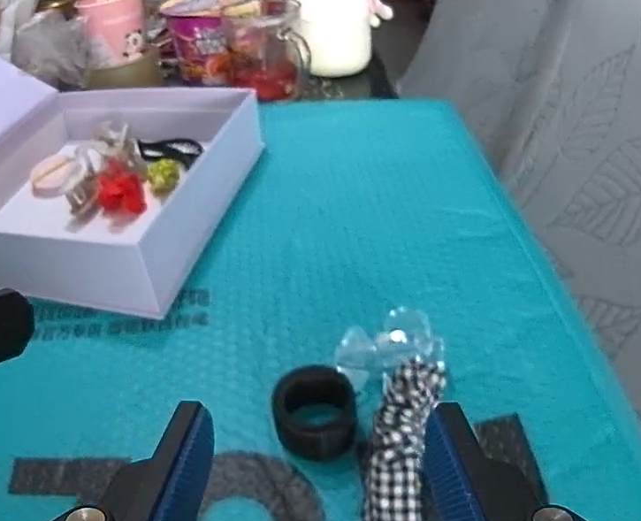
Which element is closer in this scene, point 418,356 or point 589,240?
point 418,356

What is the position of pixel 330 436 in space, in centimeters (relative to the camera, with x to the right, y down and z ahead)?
(0.4, 7.9, 23.6)

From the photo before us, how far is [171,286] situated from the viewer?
0.339 meters

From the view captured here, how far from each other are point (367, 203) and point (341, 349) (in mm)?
156

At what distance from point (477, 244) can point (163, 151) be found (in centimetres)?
28.2

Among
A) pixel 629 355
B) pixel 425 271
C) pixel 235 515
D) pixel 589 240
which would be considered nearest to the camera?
pixel 235 515

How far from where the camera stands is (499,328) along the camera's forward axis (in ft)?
0.998

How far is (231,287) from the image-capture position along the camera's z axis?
348 mm

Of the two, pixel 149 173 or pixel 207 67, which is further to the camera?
pixel 207 67

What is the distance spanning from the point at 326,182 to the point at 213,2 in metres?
0.316

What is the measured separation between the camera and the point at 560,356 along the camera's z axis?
0.280 metres

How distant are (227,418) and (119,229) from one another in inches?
7.72

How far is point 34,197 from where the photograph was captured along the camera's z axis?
446 mm

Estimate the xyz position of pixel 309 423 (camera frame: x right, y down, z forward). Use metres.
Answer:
(-0.005, 0.073, 0.238)

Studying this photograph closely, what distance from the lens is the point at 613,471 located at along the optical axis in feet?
0.726

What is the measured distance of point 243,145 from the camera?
0.435 metres

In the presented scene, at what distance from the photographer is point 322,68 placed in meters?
0.616

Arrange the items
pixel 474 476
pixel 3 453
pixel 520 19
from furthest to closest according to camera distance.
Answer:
pixel 520 19, pixel 3 453, pixel 474 476

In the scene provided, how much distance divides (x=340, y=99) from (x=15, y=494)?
19.60 inches

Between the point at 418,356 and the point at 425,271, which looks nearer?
the point at 418,356

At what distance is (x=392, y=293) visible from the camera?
0.335m

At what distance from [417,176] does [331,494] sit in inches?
10.67

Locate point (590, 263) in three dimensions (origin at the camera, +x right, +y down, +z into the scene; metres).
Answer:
(0.241, 0.002, 0.445)
